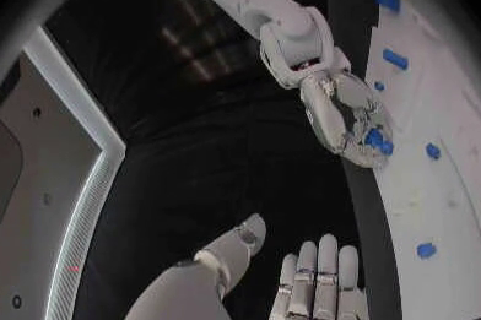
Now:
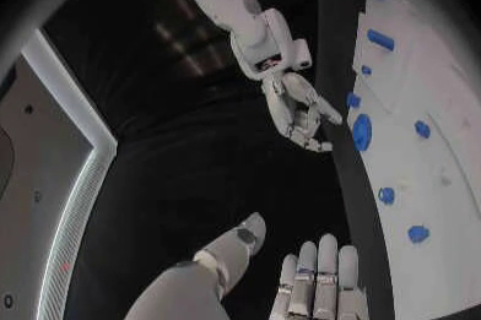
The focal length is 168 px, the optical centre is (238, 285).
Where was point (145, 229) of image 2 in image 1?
[155, 233]
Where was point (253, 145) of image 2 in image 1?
[262, 150]
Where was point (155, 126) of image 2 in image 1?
[163, 130]
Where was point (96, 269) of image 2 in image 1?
[105, 270]
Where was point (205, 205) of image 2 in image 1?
[215, 210]
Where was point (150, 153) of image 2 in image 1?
[159, 157]
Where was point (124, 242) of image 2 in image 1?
[133, 245]
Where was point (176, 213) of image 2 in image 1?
[185, 218]
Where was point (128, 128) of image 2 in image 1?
[137, 131]
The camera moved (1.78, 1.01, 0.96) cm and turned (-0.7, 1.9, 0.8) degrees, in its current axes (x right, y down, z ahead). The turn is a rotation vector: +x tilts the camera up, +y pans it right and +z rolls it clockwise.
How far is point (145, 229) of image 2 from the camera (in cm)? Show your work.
Same point in image 1: (155, 233)
Lens distortion: too large to triangulate
Depth by eye ≈ 85.7 cm
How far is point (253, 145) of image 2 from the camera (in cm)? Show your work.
Same point in image 1: (262, 150)
Lens distortion: too large to triangulate
Depth by eye ≈ 87.0 cm
